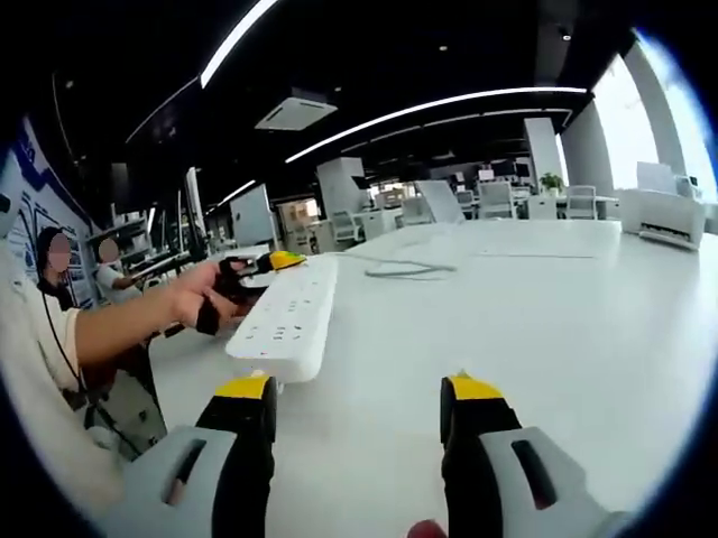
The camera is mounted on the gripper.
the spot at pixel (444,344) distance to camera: 21.7 centimetres
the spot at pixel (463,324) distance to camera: 24.2 centimetres
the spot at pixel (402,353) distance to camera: 21.9 centimetres
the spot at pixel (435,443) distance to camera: 11.3 centimetres
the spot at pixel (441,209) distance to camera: 138.4 centimetres
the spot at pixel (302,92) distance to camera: 239.0 centimetres
